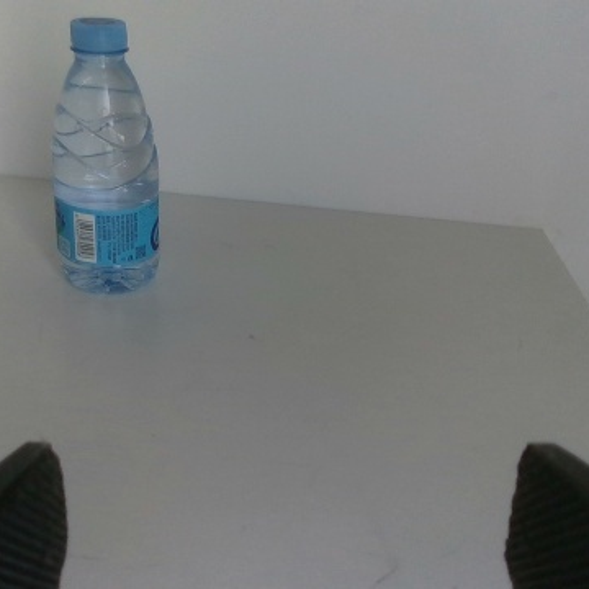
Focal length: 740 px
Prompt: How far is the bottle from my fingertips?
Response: It measures 36.5 cm.

